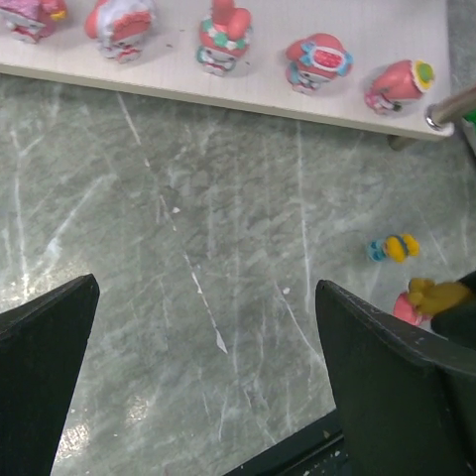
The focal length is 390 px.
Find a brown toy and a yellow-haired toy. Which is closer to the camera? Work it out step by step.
Brown toy: at (431, 297), depth ≈ 27.2 cm
Yellow-haired toy: at (396, 247), depth ≈ 39.8 cm
Depths: 27.2 < 39.8
Answer: brown toy
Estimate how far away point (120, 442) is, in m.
0.352
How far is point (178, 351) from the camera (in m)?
0.376
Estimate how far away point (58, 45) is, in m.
0.325
